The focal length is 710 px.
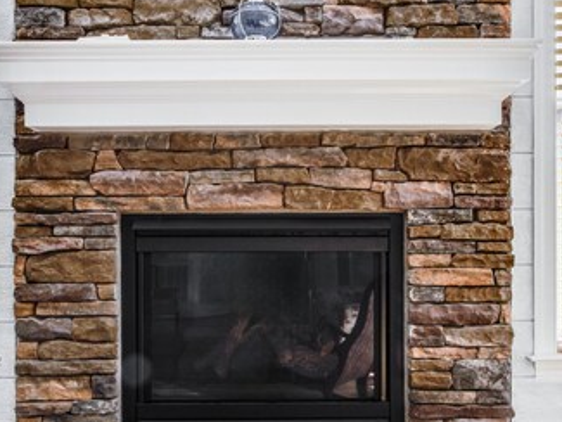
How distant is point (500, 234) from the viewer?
7.17ft

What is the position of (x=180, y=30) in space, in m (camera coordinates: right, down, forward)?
(-0.31, -0.55, 2.20)

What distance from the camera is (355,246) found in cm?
223

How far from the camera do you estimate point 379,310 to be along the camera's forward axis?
225 cm

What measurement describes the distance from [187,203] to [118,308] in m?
0.39

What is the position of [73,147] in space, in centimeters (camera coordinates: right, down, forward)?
(-63, -19, 218)

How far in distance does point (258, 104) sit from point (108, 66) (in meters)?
0.42

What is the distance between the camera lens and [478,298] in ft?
7.16

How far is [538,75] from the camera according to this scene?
2267 mm

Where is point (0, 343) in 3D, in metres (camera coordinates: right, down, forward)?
(-0.87, 0.41, 2.18)

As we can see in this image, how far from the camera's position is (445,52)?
1.96 meters

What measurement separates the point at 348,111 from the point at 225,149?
1.29 feet

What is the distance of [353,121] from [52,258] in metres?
1.00

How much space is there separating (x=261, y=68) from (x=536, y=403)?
4.35 ft

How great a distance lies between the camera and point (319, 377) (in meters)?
2.24

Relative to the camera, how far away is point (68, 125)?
2.05 m

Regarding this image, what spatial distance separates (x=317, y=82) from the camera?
1.98 metres

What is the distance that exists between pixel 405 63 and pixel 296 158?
1.42ft
